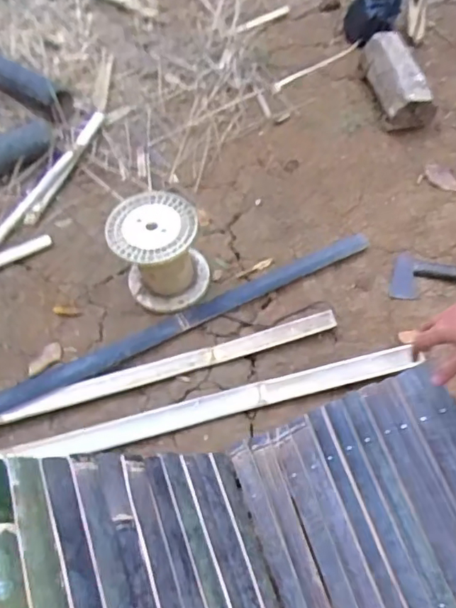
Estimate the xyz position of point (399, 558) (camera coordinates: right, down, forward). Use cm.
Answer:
(23.4, 35.0, 66.3)

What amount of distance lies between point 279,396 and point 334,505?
18.02 inches

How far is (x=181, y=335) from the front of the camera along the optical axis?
130.3cm

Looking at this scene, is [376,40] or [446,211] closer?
[446,211]

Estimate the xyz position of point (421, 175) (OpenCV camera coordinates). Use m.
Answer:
(0.570, -0.367, 1.536)

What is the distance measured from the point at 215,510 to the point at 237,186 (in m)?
1.05

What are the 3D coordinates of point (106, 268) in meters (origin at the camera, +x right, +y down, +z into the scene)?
(-0.301, -0.079, 1.472)

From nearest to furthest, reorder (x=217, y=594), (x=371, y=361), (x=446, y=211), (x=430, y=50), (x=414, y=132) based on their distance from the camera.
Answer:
(x=217, y=594)
(x=371, y=361)
(x=446, y=211)
(x=414, y=132)
(x=430, y=50)

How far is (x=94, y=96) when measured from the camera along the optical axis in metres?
1.79

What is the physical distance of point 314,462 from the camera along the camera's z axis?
77.0 cm

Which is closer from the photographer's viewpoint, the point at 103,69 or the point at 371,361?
the point at 371,361

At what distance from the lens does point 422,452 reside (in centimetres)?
71.2

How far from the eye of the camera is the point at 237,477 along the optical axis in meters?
0.82

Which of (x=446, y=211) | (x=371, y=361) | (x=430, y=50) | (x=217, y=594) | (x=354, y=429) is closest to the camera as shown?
(x=217, y=594)

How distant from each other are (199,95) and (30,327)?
2.900 feet

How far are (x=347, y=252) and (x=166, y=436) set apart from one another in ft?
2.09

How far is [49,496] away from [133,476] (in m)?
0.11

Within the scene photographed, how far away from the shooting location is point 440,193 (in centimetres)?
149.6

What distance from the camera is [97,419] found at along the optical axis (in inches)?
48.02

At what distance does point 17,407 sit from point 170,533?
0.68 meters

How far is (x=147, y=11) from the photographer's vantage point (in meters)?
2.04

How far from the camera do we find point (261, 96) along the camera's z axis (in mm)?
1747

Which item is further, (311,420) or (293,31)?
(293,31)
